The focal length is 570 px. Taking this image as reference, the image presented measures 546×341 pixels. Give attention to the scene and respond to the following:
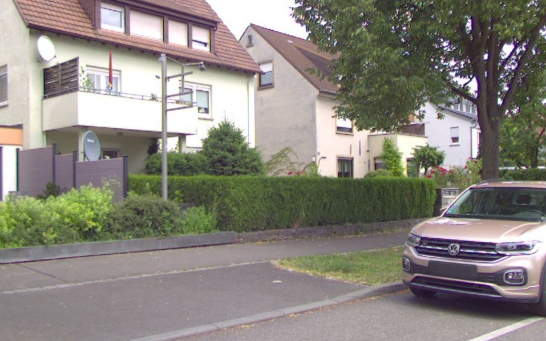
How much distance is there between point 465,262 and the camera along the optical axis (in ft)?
22.4

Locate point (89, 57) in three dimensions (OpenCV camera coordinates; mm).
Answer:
(-6890, -4088, 20828)

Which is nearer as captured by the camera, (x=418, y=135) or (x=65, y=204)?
(x=65, y=204)

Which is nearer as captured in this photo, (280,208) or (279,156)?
(280,208)

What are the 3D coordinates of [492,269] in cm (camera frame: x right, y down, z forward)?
(246, 108, 662)

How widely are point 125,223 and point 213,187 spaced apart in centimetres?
256

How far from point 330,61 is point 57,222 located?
6.89 m

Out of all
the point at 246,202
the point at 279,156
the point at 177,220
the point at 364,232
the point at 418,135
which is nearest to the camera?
the point at 177,220

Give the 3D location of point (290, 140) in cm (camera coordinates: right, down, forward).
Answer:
(101, -172, 3395)

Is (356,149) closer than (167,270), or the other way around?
(167,270)

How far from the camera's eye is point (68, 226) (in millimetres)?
10015

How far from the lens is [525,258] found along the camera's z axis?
21.5 ft

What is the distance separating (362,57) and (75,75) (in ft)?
33.8

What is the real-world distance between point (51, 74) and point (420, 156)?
62.8ft

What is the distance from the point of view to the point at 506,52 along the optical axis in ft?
44.8

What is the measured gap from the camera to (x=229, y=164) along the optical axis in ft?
65.3

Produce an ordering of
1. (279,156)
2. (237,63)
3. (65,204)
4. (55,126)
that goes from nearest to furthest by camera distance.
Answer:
1. (65,204)
2. (55,126)
3. (237,63)
4. (279,156)

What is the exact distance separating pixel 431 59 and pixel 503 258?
9.35 metres

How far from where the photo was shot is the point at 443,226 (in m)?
7.36

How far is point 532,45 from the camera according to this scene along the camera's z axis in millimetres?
15371

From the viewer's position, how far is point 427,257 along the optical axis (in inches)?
280

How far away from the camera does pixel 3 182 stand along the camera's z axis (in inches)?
739

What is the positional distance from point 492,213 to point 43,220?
23.8ft
